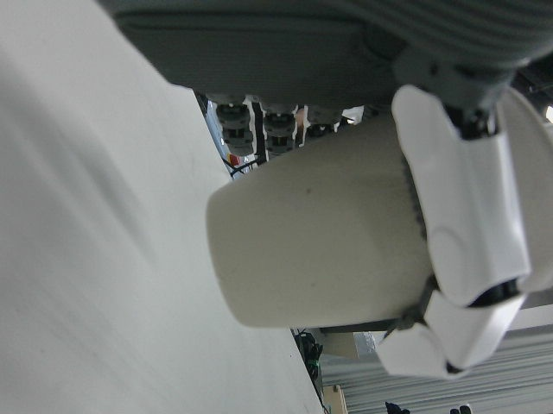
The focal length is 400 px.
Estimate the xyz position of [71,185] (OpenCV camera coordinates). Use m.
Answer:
(-0.125, -0.012, 0.241)

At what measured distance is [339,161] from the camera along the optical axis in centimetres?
11.5

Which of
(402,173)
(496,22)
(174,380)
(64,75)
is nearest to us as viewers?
(496,22)

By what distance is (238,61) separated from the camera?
8.9cm

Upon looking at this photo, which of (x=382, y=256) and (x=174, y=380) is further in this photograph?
(x=174, y=380)

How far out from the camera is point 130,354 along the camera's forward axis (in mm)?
268

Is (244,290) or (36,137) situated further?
(36,137)

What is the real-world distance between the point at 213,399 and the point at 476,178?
1.274ft

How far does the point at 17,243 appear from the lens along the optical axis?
0.631 ft

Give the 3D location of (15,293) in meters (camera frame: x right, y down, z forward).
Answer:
(-0.122, 0.041, 0.185)

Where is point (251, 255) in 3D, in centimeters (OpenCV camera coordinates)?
(-0.8, 1.5, 12.2)

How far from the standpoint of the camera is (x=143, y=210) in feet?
1.07

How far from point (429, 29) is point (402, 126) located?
2.3 centimetres

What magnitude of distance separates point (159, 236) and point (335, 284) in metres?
0.26

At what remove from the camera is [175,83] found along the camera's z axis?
0.10 metres

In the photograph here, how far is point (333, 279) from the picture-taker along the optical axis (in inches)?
4.46

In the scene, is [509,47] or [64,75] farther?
[64,75]

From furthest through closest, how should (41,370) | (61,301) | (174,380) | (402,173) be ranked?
(174,380) > (61,301) > (41,370) > (402,173)

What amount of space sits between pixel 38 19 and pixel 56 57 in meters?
0.02

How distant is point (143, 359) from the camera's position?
284 millimetres

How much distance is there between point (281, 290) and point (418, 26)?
0.08m

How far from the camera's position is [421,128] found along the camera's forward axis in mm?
78

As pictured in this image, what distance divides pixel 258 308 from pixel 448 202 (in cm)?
7.1
